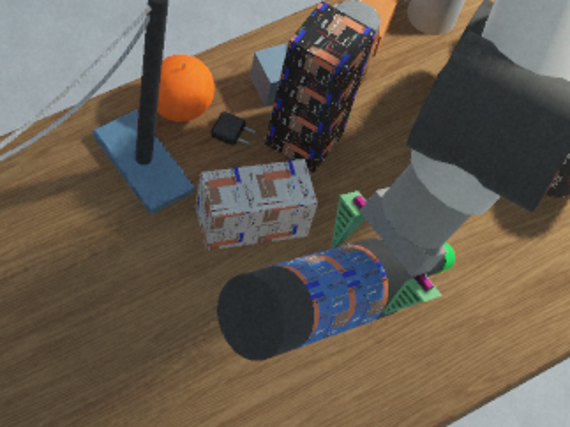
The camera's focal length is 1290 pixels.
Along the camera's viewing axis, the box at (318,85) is 5ft out.
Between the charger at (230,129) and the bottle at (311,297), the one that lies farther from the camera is the charger.
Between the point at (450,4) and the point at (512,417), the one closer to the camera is the point at (450,4).
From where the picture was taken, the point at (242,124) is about 5ft away.
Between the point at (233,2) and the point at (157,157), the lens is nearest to the point at (157,157).
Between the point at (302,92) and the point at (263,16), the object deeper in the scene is the point at (263,16).
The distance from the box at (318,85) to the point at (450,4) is 1ft.
